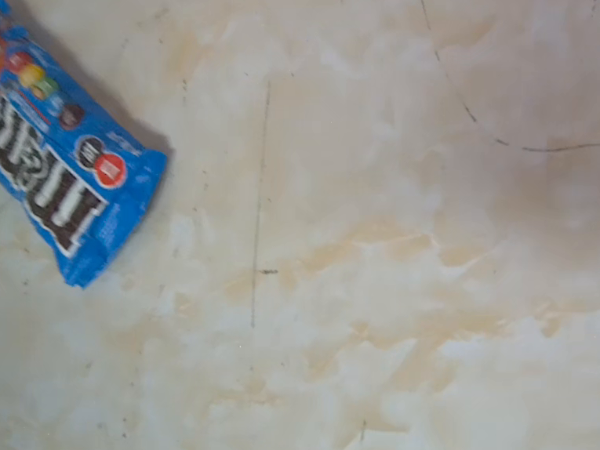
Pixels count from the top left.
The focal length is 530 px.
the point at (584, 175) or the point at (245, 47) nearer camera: the point at (584, 175)
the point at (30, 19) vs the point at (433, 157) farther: the point at (30, 19)
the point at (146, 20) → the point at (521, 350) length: 0.20 m
